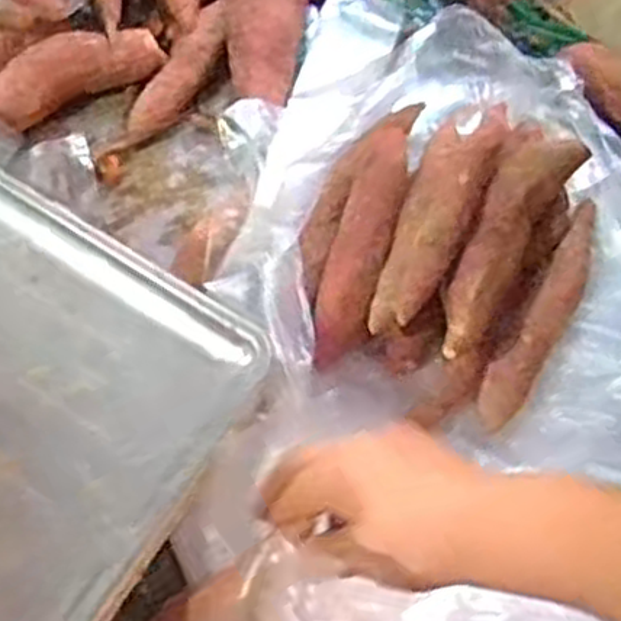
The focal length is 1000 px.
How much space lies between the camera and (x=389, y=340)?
0.657 metres

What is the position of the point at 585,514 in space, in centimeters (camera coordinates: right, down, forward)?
(12.6, 9.4, 46.0)

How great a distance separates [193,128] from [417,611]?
37.6cm

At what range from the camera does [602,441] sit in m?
0.621

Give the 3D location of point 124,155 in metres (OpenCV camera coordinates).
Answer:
(-0.137, -0.114, 0.740)

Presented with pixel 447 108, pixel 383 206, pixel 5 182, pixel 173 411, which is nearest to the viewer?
pixel 173 411

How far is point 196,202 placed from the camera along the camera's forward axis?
727 millimetres

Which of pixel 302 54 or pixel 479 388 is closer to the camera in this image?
pixel 479 388

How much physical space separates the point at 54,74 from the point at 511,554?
468 mm

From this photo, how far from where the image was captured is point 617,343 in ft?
2.143

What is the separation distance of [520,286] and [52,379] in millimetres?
294

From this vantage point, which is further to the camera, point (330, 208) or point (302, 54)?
point (302, 54)

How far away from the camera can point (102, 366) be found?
1.830 ft

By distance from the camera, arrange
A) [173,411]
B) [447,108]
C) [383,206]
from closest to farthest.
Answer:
[173,411] → [383,206] → [447,108]

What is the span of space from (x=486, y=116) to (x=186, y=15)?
0.786 feet

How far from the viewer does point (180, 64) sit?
74.5 centimetres

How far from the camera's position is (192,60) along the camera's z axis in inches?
29.21

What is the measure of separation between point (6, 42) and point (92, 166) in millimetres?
117

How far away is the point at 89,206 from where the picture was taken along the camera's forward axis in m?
0.709

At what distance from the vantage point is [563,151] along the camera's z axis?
66.8 cm

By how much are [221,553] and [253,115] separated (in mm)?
265

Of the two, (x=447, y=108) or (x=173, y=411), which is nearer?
(x=173, y=411)

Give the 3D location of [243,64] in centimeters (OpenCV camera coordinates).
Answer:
(-4.9, -17.9, 72.7)
